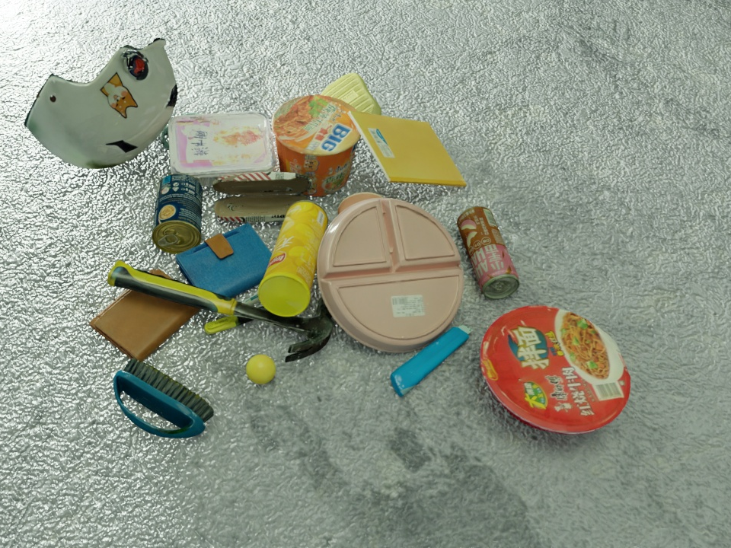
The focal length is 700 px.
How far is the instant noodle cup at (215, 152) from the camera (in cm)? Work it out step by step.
Edge pixels: (168, 151), (272, 142)
Actual span parallel to the image plane: about 17.7 cm
Span in pixels = sqrt((272 - 168)^2 + (151 - 142)^2) = 104 px
Distance from the camera = focal length * actual span / span in pixels = 700 * 17.7 / 104 = 119.1 cm
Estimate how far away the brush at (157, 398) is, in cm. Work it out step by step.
Edge pixels: (114, 375), (203, 431)
Actual span parallel to the image plane: about 13.5 cm
Span in pixels = sqrt((203 - 114)^2 + (431 - 375)^2) = 105 px
Distance from the camera = focal length * actual span / span in pixels = 700 * 13.5 / 105 = 90.0 cm
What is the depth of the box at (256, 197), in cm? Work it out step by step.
Edge pixels: (213, 188), (311, 185)
Actual span parallel to the image plane: about 15.9 cm
Span in pixels = sqrt((311 - 213)^2 + (188 - 185)^2) = 98 px
Distance from the camera = focal length * actual span / span in pixels = 700 * 15.9 / 98 = 113.6 cm
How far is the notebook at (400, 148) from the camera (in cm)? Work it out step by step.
Edge pixels: (350, 114), (465, 185)
Actual span parallel to the image plane: about 22.4 cm
Span in pixels = sqrt((465 - 350)^2 + (185 - 114)^2) = 135 px
Distance from the camera = focal length * actual span / span in pixels = 700 * 22.4 / 135 = 116.1 cm
